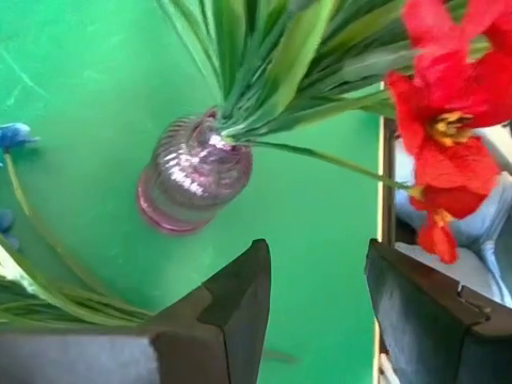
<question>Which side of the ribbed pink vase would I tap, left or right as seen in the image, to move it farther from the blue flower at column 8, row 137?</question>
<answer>left</answer>
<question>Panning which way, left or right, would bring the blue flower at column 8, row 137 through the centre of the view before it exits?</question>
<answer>left</answer>
